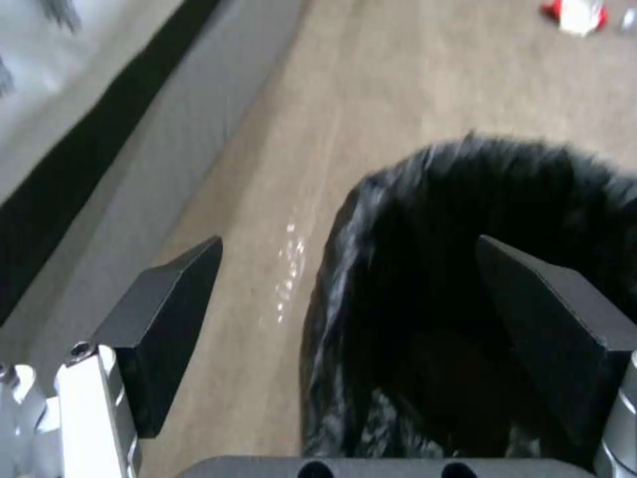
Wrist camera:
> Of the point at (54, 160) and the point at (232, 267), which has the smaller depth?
point at (54, 160)
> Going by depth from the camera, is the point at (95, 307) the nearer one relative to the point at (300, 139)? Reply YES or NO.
YES
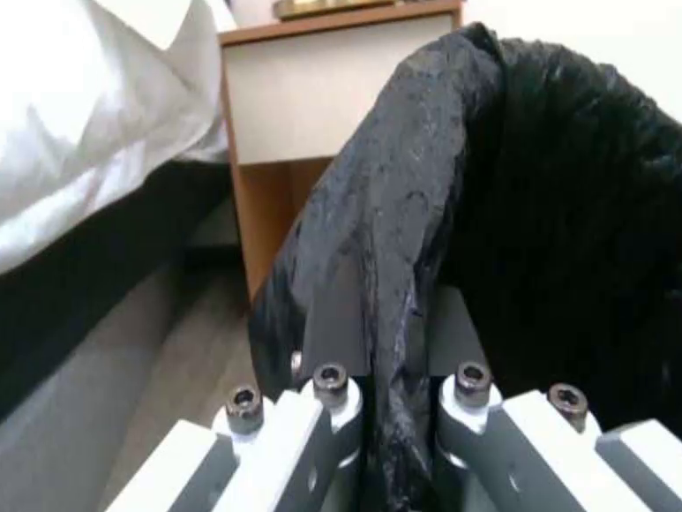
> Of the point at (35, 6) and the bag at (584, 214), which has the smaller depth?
bag at (584, 214)
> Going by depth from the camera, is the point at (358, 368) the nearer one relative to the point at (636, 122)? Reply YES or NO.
YES
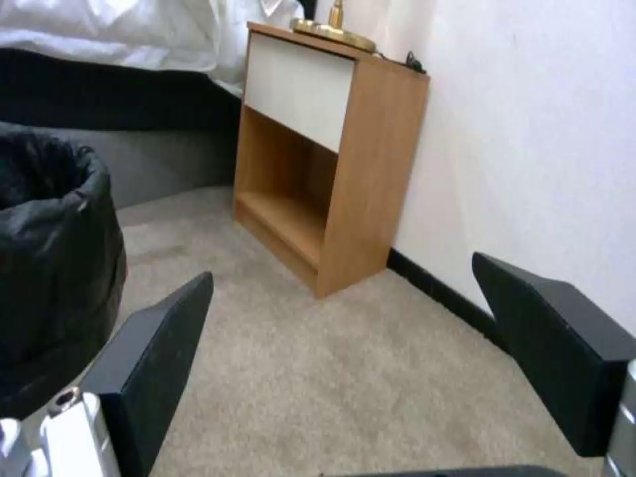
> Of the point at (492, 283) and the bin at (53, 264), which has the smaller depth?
point at (492, 283)
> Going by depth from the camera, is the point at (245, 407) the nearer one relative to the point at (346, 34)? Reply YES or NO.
YES
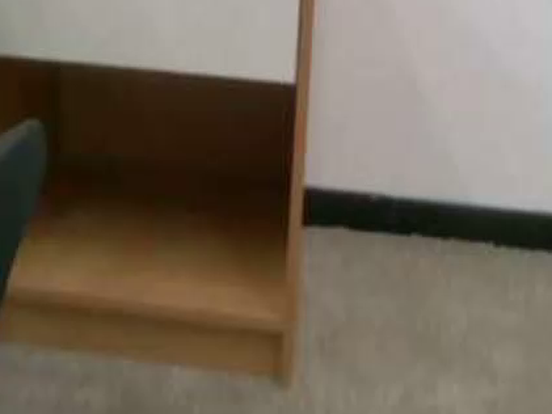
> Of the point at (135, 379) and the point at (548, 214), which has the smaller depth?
point at (135, 379)
